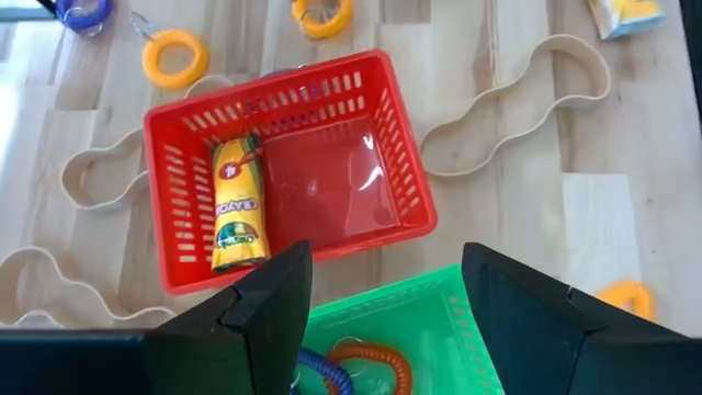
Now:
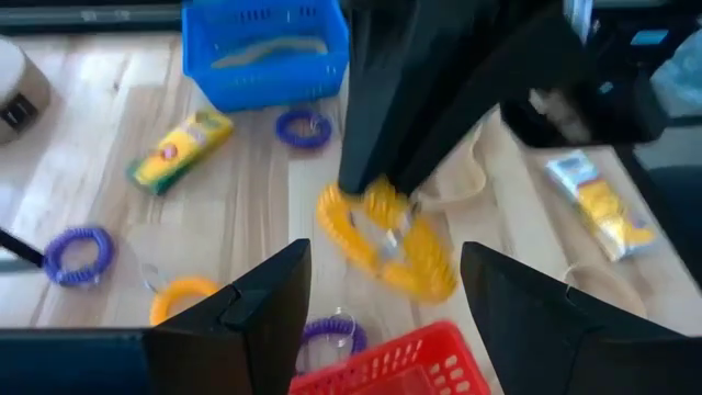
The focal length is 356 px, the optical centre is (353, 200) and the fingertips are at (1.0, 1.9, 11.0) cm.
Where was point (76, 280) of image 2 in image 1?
[82, 24]
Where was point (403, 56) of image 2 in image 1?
out of view
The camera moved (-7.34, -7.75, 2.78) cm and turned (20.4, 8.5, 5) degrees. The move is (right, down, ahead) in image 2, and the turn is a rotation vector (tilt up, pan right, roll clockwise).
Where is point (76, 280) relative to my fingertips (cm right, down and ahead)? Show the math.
Same point in image 1: (82, 24)
Lens distortion: small
Without the rotation = (82, 24) rotated by (-20.4, -8.5, -5) degrees = (11, 177)
Shift in y = 177 - 280 = -103 px
Pixels from centre = 177 - 200 = -23 px
Depth = (focal length × move down - pixels from centre × move ahead) / shift = (356 × (-7.75) - (-23) × 2.78) / (-103) = (-2759 - (-63.94)) / (-103) = -2695.06 / (-103) = 26.2 cm
Right of the camera ≈ -20.7 cm
Down from the camera ≈ 6.0 cm
From the fingertips = (right, down, depth) - fingertips = (-20.7, 6.0, 26.2) - (1.0, 1.9, 11.0) = (-21.7, 4.1, 15.2) cm
If I closed now, would that point be between the fingertips? no
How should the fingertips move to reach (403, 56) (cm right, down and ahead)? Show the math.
Same point in image 1: out of view, so can't triangulate
Estimated depth ≈ 9.3 cm
Right of the camera = (x - centre x) × depth / focal length = (403 - 353) × 9.3 / 356 = 1.3 cm
Down from the camera = (y - centre y) × depth / focal length = (56 - 200) × 9.3 / 356 = -3.8 cm
From the fingertips = (right, down, depth) - fingertips = (1.3, -3.8, 9.3) - (1.0, 1.9, 11.0) = (0.3, -5.7, -1.7) cm
If I closed now, would that point be between the fingertips? no
